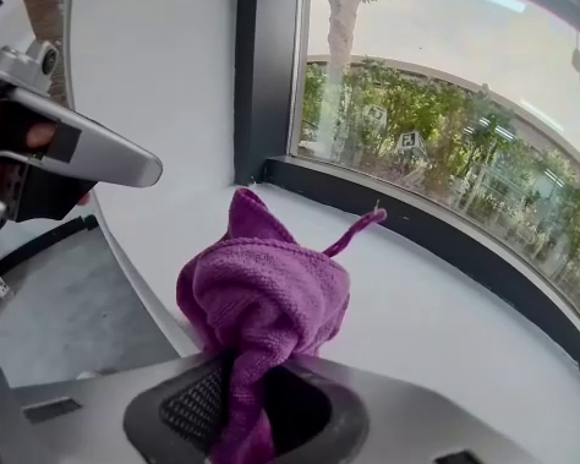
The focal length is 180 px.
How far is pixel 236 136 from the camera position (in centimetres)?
32.3

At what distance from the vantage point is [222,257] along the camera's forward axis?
0.268 ft

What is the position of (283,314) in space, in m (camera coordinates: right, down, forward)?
(-0.002, 0.037, 0.079)

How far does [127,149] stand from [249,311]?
4.41 inches

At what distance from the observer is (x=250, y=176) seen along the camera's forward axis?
13.76 inches

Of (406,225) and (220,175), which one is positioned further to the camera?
(220,175)

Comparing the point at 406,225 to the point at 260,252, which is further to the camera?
the point at 406,225

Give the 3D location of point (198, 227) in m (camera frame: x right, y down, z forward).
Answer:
(-0.125, -0.009, 0.235)

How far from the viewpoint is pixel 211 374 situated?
6.2cm

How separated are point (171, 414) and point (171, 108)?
32.5cm

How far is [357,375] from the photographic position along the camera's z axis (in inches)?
2.48

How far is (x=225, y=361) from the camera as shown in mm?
76

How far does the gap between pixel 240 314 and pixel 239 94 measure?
0.351 meters

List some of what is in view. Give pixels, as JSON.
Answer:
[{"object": "white sill", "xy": [438, 305]}]

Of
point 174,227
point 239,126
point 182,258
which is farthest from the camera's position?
point 239,126

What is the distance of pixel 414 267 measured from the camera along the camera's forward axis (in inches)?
9.01

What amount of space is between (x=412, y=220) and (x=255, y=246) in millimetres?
269

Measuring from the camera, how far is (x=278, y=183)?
1.229 feet
